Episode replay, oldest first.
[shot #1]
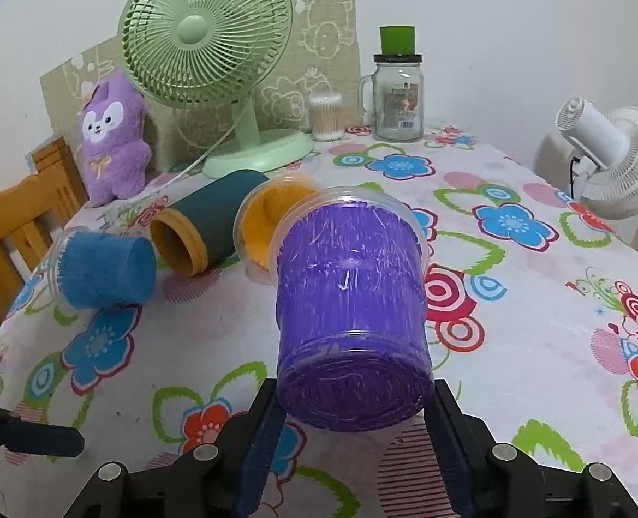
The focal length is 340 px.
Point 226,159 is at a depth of 46.3cm.
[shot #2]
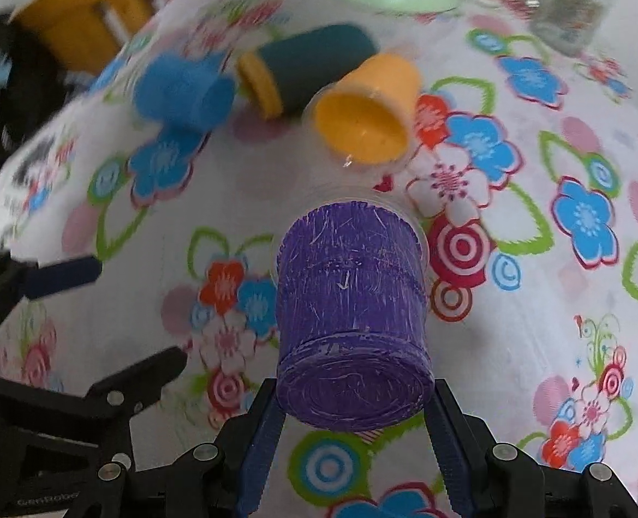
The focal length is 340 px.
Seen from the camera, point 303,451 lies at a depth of 18.9cm.
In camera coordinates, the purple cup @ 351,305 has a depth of 9.6cm.
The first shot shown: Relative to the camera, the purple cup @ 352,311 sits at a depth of 9.6cm.
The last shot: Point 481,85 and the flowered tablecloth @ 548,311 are 22.1cm apart.
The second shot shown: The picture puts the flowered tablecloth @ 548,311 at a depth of 19.9cm.
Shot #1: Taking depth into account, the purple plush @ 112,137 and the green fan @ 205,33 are 25.2cm apart.
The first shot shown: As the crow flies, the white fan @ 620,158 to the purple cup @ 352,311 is 74.9cm.
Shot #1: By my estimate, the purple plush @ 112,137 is 44.1cm from the camera.
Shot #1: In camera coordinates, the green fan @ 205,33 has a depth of 29.7cm.
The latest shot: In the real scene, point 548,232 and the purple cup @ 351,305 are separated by 21.0cm, point to point.
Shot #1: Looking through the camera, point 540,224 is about 26.9cm away.
